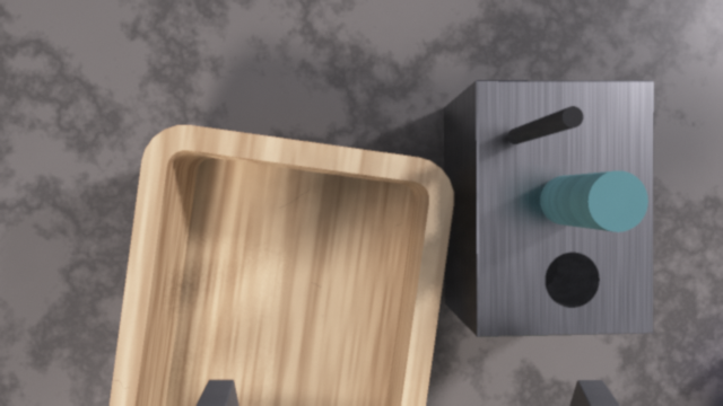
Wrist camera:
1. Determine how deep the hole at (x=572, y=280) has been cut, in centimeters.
2.9
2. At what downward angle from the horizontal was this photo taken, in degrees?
87
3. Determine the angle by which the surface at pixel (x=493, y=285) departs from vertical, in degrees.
90
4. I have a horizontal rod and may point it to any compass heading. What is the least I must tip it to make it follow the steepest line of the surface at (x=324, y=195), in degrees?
0
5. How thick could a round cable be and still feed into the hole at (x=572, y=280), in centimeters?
1.8
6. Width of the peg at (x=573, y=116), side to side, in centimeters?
0.5
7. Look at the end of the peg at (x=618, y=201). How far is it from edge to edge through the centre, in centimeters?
1.6
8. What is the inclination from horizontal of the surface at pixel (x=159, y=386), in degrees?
90
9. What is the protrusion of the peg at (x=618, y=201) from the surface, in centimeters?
2.9
